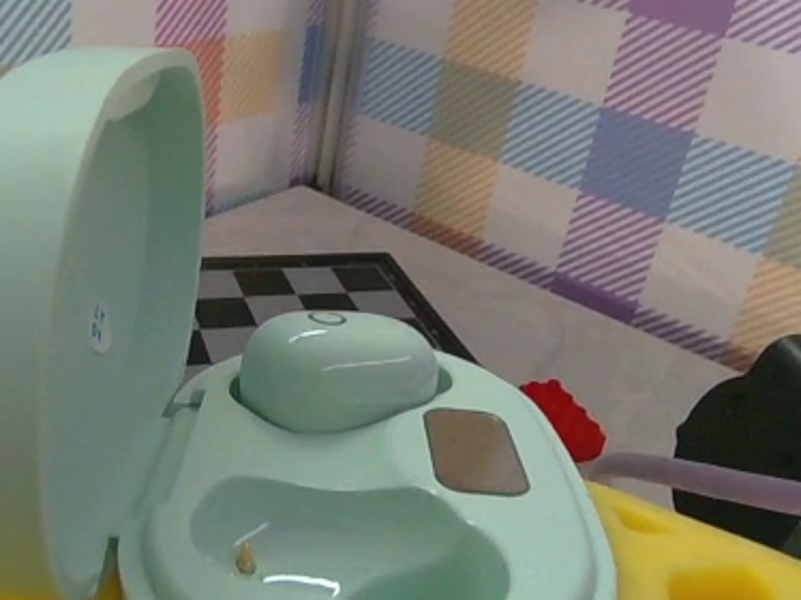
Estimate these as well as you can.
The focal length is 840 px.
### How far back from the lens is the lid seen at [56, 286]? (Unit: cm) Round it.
5

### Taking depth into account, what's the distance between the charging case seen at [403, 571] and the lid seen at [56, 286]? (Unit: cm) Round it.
4

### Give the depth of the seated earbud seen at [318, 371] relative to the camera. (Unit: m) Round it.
0.08

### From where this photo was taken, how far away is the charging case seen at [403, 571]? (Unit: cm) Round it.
7

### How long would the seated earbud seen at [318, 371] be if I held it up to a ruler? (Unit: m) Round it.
0.02

